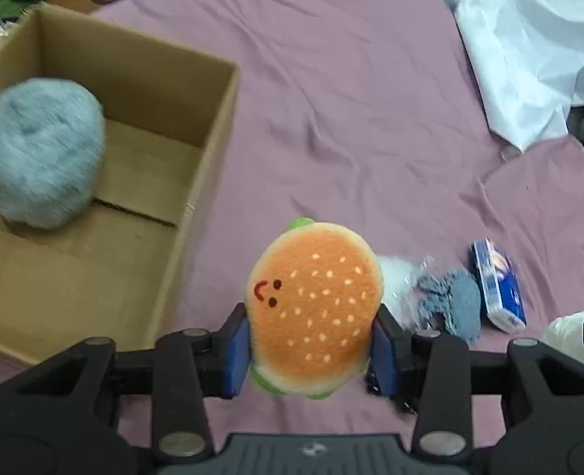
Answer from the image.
In this image, the depth of the fluffy grey ball seen at (x=44, y=162) is roughly 21.7 cm.
From the look of it, the tissue pack seen at (x=497, y=290) is 32.5 cm from the camera.
Measured from the camera, the open cardboard box seen at (x=199, y=180) is 21.5 cm away.
Between point (x=311, y=185) and the orange burger plush seen at (x=315, y=305), the one that comes first in depth is the orange burger plush seen at (x=315, y=305).
The distance between the lens and point (x=164, y=300) is 18.6 cm.
From the camera, the white sheet seen at (x=515, y=7) is more distant than point (x=25, y=456) by 51.8 cm.
